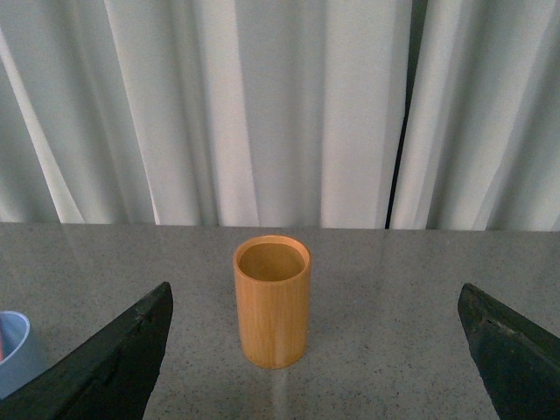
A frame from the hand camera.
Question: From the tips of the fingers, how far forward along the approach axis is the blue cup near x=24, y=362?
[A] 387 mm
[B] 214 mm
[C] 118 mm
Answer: [C]

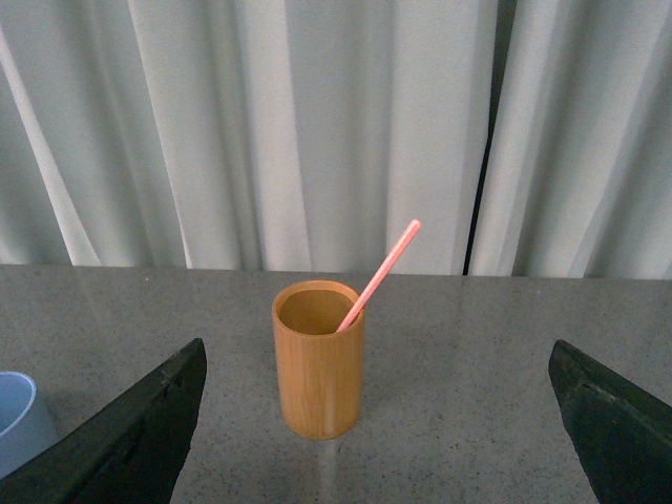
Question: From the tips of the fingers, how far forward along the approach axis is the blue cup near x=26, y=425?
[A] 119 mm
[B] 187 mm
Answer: [A]

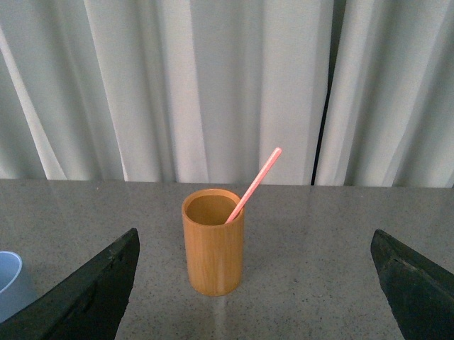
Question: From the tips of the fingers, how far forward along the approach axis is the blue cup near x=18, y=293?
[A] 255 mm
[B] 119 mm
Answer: [B]

